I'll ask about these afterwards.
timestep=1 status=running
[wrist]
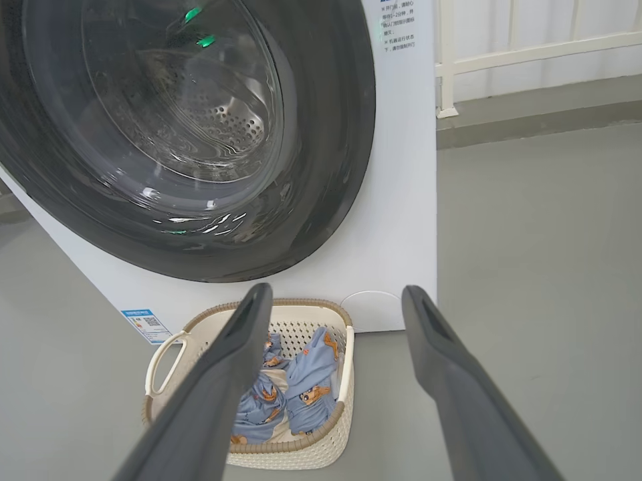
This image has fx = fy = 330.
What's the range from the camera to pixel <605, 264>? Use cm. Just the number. 58.6
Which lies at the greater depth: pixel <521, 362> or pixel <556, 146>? pixel <556, 146>
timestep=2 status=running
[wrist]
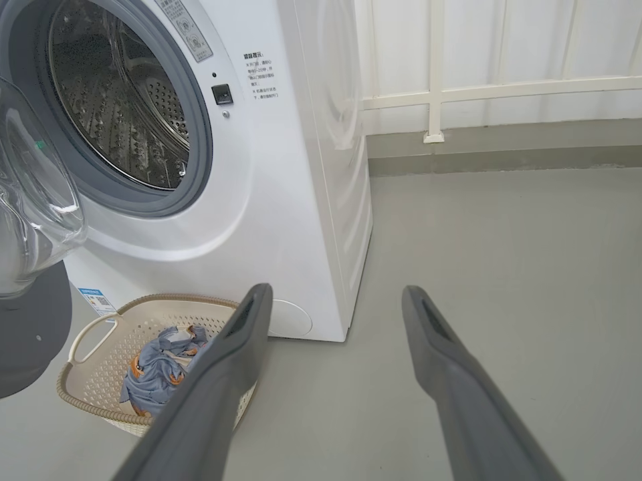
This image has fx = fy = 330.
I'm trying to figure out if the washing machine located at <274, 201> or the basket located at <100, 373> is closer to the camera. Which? washing machine
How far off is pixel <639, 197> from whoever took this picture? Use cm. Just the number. 81.2
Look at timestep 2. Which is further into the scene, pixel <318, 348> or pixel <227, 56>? pixel <318, 348>
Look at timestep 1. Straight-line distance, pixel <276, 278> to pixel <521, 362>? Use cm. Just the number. 39.0
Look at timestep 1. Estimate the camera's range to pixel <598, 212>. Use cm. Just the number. 69.7
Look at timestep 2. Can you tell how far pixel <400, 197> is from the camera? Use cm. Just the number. 101.9
